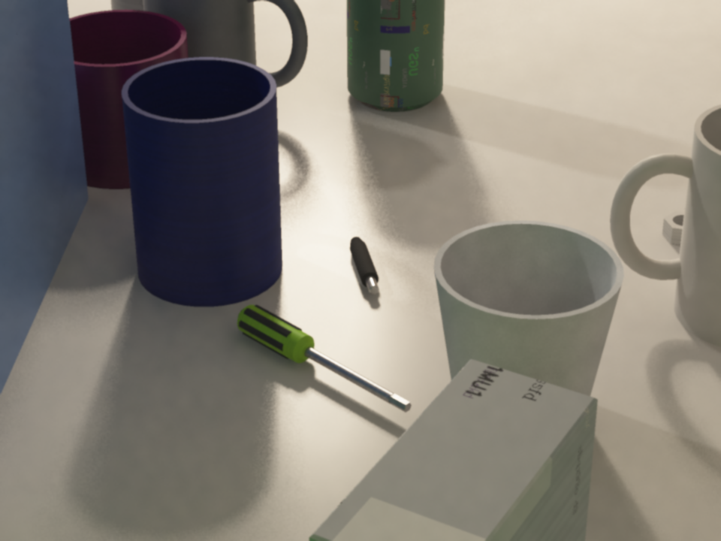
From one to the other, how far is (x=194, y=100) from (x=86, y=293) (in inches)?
4.56

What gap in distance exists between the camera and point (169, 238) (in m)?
0.805

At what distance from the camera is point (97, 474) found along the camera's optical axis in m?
0.706

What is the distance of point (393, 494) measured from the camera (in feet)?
1.329

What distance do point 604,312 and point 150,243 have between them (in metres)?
0.252

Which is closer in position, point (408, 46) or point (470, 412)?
point (470, 412)

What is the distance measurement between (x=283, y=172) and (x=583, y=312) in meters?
0.322

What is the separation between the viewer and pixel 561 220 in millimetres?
897

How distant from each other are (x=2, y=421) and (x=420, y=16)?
387 mm

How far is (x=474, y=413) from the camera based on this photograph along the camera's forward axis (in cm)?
43.4

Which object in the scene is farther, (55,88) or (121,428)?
(55,88)

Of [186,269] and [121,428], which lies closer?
[121,428]

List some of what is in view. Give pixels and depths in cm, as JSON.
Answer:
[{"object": "screwdriver", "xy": [303, 349], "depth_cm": 77.0}, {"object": "cup", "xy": [528, 285], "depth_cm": 74.2}]

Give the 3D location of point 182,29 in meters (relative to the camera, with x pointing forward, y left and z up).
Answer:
(0.934, 0.104, 0.141)

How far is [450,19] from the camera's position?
1.146m

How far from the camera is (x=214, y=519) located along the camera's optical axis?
68.0 cm

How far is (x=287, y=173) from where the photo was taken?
94.7 centimetres

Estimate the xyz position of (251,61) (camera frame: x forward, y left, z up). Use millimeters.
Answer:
(999, 68, 131)
